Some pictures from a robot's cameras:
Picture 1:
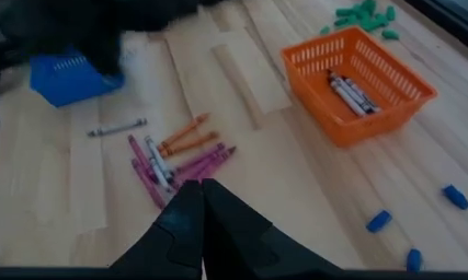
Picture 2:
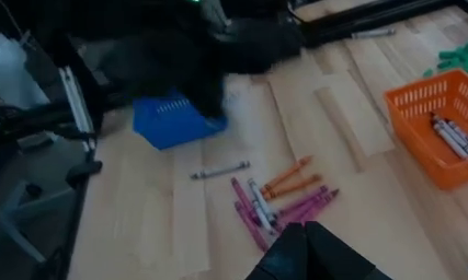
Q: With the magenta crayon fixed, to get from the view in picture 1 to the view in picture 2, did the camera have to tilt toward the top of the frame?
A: Yes.
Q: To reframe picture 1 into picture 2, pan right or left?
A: Left.
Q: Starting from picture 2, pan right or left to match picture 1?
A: Right.
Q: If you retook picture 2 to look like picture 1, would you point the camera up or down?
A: Down.
